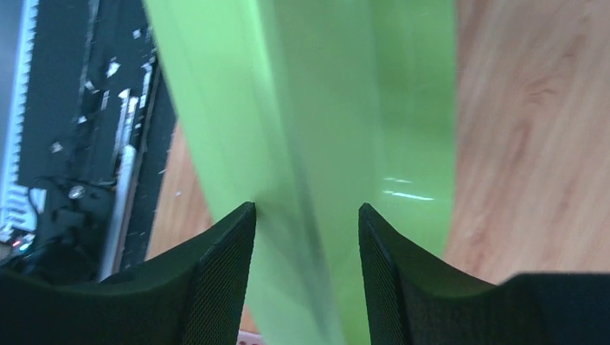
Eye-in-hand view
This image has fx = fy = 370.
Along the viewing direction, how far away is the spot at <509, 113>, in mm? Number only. 388
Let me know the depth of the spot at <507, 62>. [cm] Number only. 37.4
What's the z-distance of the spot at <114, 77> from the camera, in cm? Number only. 38.5
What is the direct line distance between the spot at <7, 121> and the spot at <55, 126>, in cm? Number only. 5.0
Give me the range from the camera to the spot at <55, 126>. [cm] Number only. 39.6
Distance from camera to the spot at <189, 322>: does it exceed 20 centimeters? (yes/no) no
